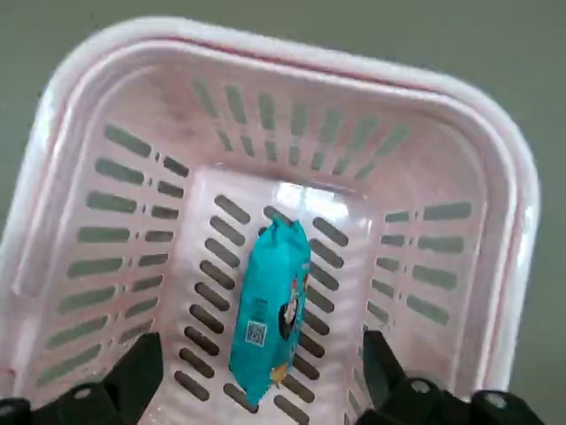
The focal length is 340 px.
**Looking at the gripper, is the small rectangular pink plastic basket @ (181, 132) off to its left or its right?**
Left, as far as I can tell.

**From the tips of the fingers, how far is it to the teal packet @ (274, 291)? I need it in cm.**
Close to 7.1 cm.

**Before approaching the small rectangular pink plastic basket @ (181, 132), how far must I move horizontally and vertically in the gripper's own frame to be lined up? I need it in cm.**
Move 5.6 cm left and 9.8 cm up.

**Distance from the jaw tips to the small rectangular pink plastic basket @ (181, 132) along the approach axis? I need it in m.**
0.072 m more.

